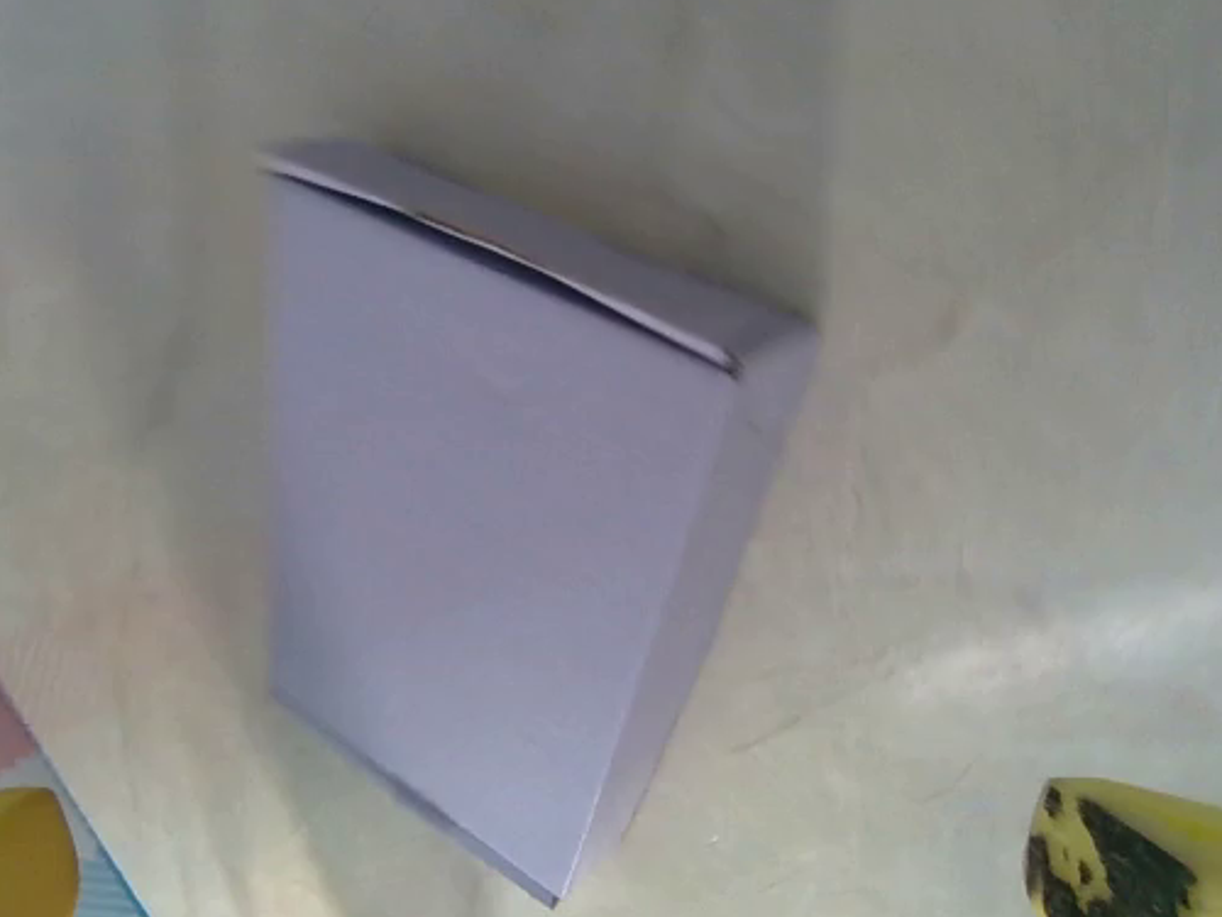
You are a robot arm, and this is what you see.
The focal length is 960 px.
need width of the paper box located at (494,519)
Roughly 5.5 in.

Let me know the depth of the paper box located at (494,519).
Roughly 9.6 in.

